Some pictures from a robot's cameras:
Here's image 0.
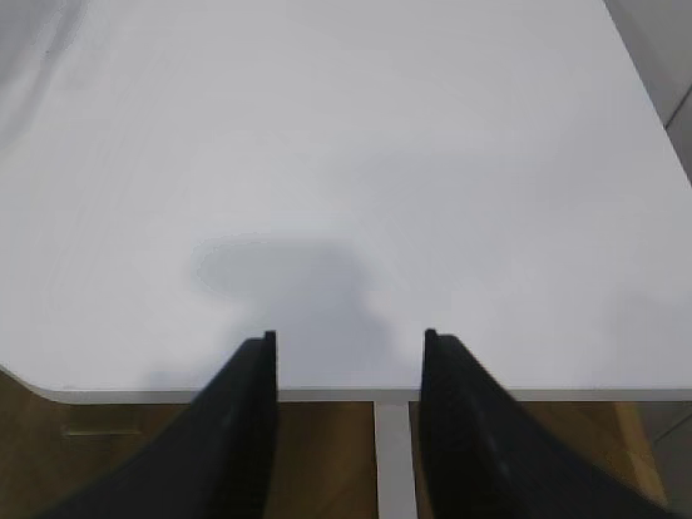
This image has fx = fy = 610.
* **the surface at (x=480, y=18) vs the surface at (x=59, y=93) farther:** The surface at (x=480, y=18)
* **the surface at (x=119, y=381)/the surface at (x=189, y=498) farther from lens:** The surface at (x=119, y=381)
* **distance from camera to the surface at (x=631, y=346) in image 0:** 36.1 cm
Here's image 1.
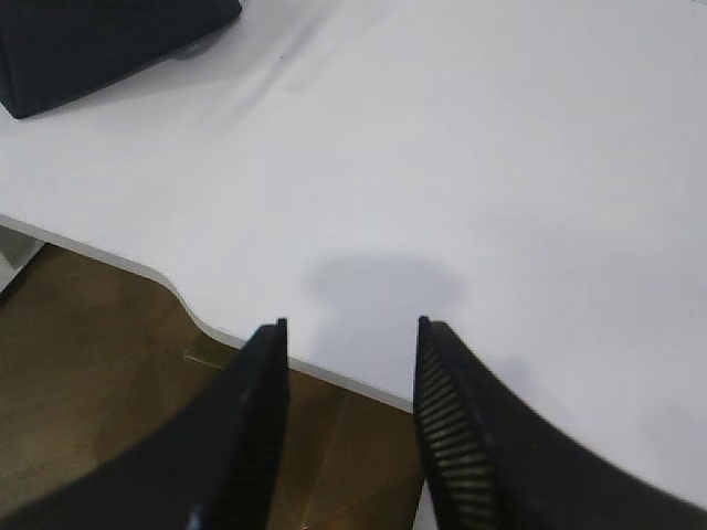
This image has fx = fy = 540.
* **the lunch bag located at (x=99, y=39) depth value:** 43.0 cm
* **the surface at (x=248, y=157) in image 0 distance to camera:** 42.2 cm
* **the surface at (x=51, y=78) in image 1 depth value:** 42.4 cm
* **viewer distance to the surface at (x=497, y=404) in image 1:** 8.4 cm
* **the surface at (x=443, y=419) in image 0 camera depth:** 10.2 cm
